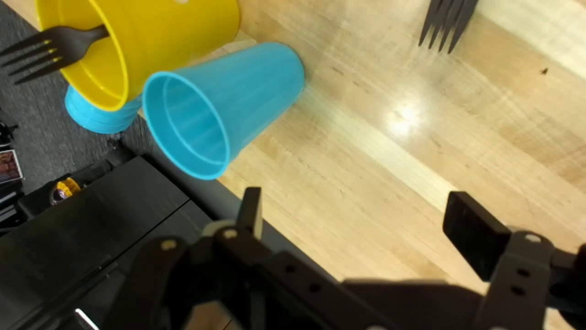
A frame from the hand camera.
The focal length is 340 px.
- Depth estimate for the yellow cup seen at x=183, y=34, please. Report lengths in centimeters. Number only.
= 23.9
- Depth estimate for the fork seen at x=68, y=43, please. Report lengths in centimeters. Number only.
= 23.7
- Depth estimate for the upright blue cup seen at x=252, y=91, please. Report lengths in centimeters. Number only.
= 22.2
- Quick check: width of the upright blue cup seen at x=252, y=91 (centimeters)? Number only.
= 6.4
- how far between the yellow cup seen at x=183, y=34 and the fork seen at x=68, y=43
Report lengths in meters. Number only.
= 0.081
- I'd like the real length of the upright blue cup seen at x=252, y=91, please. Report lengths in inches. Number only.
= 4.7
